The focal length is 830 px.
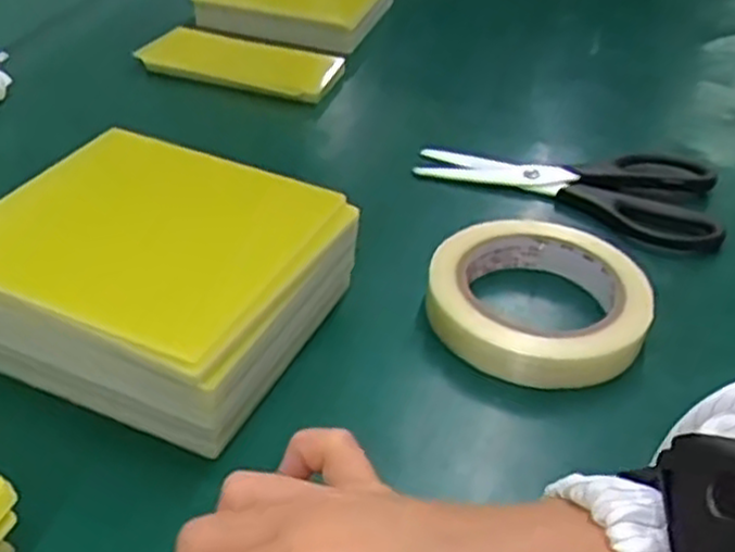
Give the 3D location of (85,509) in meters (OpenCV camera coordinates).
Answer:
(-0.111, 0.092, 0.325)

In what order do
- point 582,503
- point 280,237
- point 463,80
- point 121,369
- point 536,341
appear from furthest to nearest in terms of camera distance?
point 463,80 → point 280,237 → point 536,341 → point 121,369 → point 582,503

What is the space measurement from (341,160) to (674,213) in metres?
0.209

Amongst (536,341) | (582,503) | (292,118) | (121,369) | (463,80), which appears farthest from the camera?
(463,80)

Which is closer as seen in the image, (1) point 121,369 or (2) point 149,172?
(1) point 121,369

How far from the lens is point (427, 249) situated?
1.547ft

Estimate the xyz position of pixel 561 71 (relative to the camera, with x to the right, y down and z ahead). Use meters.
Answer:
(0.166, -0.174, 0.704)

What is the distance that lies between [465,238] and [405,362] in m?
0.077

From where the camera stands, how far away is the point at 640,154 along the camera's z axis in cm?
55.6

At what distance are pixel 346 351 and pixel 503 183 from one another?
7.19 inches

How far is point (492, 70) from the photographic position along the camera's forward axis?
0.776 m

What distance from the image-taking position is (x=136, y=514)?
1.062 ft

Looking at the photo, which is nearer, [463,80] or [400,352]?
[400,352]

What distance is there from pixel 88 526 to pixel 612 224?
32.9 cm

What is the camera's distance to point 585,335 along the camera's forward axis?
38.5 cm

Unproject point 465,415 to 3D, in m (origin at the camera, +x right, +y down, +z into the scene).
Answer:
(0.045, 0.064, 0.381)

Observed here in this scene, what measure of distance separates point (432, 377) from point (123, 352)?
5.87 inches

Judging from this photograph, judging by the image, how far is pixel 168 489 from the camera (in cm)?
33.1

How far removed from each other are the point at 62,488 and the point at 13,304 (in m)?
0.077

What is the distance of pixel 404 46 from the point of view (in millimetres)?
836

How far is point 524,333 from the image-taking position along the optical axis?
1.262 feet

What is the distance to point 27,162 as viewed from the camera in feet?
1.885

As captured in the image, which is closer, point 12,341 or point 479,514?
point 479,514
